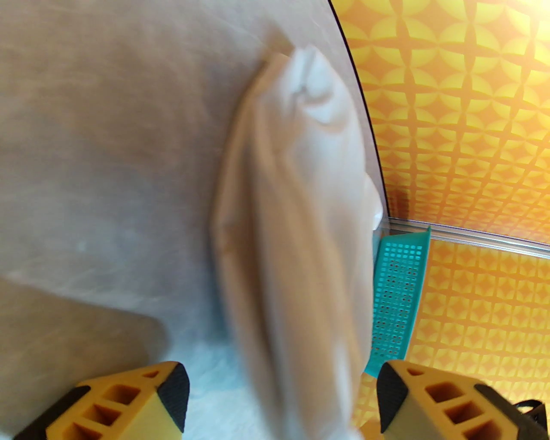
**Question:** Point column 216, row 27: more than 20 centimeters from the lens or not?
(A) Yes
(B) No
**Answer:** B

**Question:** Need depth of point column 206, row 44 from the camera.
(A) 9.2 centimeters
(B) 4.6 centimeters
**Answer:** A

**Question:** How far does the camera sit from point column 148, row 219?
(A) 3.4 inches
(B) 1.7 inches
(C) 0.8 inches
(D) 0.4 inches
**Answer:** A

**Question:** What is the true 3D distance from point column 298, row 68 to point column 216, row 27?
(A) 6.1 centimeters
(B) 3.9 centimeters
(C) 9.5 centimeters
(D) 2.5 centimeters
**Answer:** A

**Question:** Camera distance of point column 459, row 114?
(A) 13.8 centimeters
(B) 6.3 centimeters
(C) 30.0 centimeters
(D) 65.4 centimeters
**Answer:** C

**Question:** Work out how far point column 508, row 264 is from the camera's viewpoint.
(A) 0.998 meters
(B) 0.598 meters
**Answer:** B

